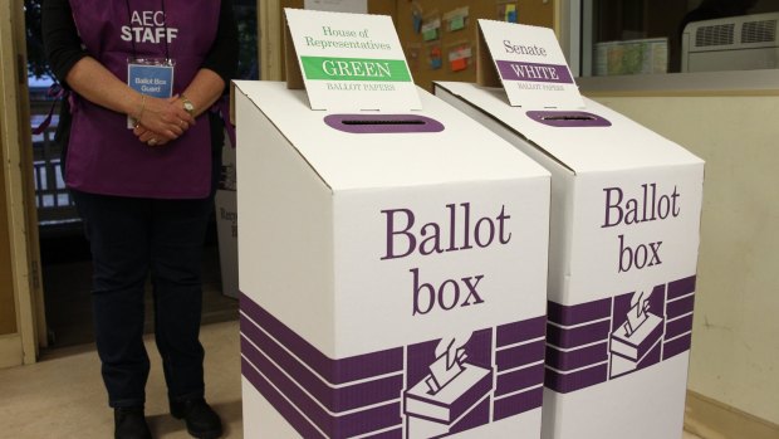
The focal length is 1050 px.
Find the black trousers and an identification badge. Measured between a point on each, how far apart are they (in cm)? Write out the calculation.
Black trousers: pixel (123, 289), depth: about 326.7 cm
Identification badge: pixel (150, 78), depth: about 310.4 cm
Difference across the image: about 64.3 cm
Depth difference = 326.7 - 310.4 = 16.3 cm
Distance = sqrt(difference across the image^2 + depth difference^2) = sqrt(64.3^2 + 16.3^2) = 66.3 cm
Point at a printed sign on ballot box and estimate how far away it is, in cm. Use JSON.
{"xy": [351, 62], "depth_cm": 220.8}
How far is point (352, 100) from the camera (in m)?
2.175
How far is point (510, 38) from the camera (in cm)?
247.0
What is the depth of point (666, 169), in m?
2.244
